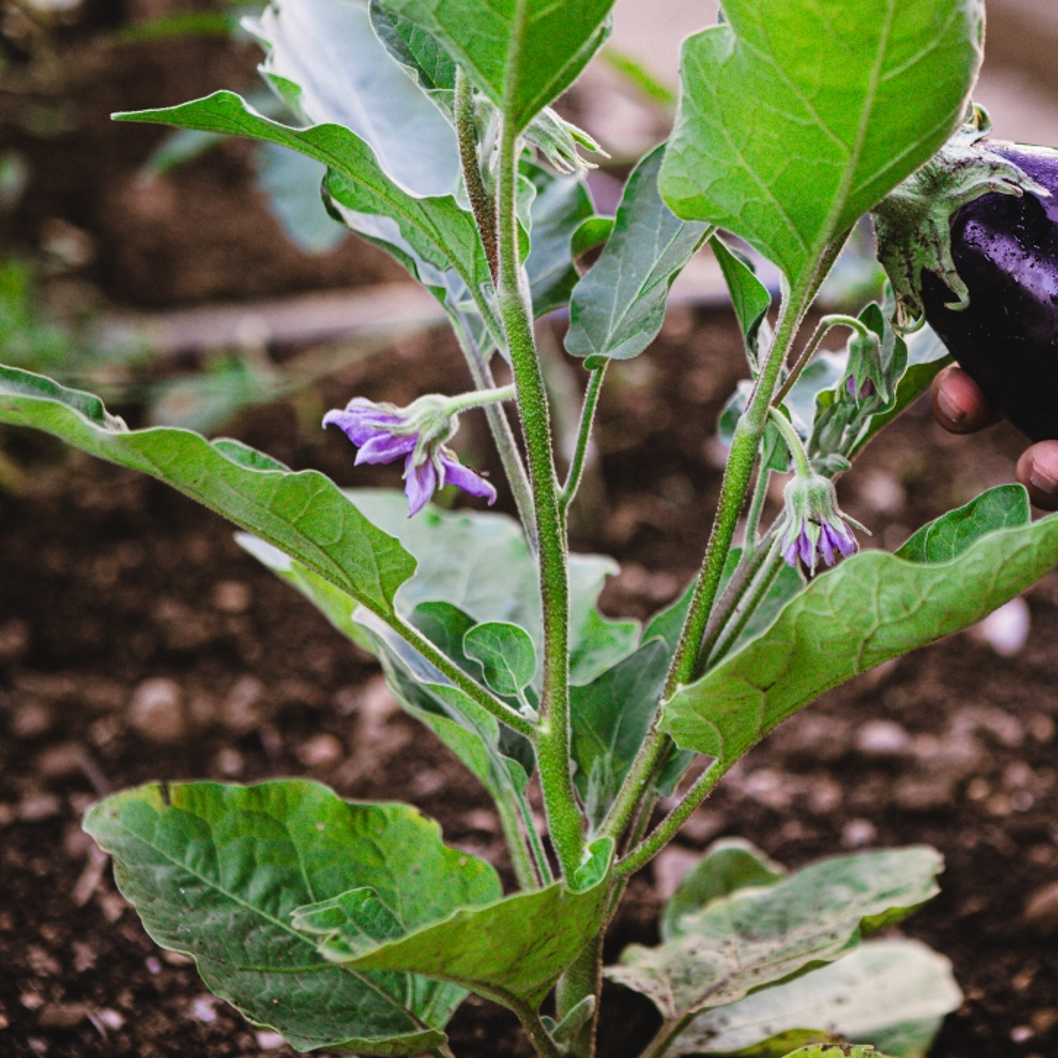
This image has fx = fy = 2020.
Input: What distance separates the fuzzy green stalk at pixel (541, 468) from the green leaf at pixel (861, 630), in millimetres? Roughly is fine. Number only.
Output: 120
